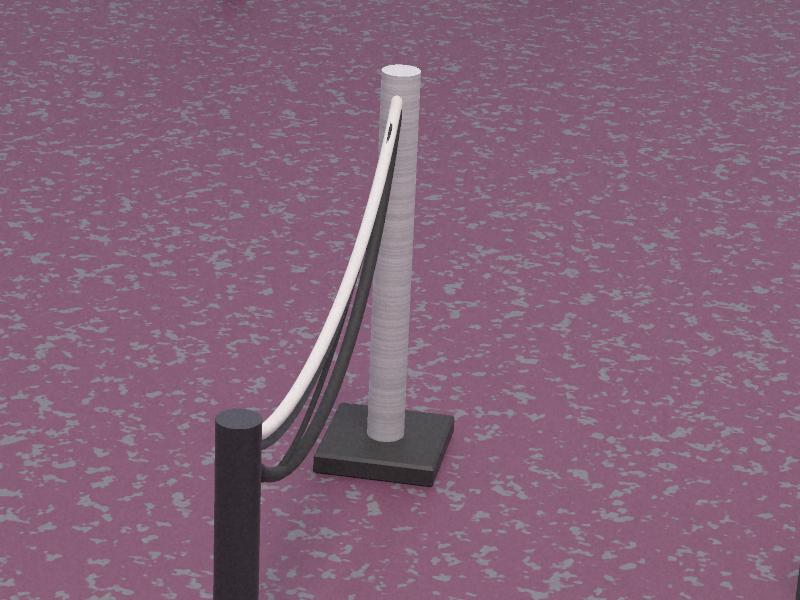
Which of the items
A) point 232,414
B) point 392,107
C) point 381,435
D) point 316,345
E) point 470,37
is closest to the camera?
point 232,414

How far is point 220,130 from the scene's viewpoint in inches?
84.96

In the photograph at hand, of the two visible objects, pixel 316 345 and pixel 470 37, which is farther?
pixel 470 37

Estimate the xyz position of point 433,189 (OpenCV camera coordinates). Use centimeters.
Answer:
(2.9, -9.6, 203.8)

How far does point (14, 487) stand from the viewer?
1501 mm

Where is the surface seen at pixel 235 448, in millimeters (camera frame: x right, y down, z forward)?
(-77, 70, 1105)

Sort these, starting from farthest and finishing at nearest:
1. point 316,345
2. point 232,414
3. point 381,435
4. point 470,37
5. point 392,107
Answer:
point 470,37, point 381,435, point 392,107, point 316,345, point 232,414

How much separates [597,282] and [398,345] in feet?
1.221

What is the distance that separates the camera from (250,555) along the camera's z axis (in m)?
1.130

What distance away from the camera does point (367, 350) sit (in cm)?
171.9

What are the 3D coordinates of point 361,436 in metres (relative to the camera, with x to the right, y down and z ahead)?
(-0.026, 0.090, 1.555)

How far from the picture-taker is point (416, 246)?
1.913 metres

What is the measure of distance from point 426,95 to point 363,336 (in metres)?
0.584

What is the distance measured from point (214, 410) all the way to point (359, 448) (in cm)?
12.9

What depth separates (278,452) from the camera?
156.2 cm

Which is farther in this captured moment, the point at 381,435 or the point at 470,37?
the point at 470,37

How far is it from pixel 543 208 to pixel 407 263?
0.518 meters

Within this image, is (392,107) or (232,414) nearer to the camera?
(232,414)

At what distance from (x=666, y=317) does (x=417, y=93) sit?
414mm

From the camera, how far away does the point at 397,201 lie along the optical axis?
4.865ft

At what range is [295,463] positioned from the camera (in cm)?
124.4

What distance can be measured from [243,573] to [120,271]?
737 millimetres

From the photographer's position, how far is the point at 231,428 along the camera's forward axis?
1.101 meters
